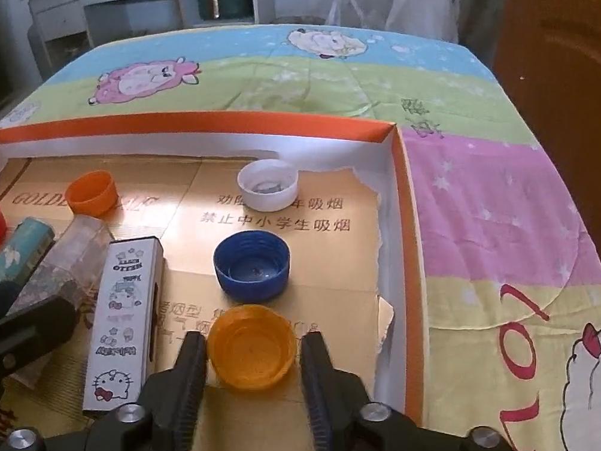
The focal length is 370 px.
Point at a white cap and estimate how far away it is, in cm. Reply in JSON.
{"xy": [267, 184], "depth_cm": 18.3}
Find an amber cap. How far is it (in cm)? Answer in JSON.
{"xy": [252, 346], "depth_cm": 12.4}
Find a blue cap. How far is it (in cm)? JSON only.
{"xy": [252, 265], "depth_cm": 15.4}
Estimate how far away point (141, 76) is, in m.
0.338
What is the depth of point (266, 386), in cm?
11.8
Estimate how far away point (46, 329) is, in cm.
11.9
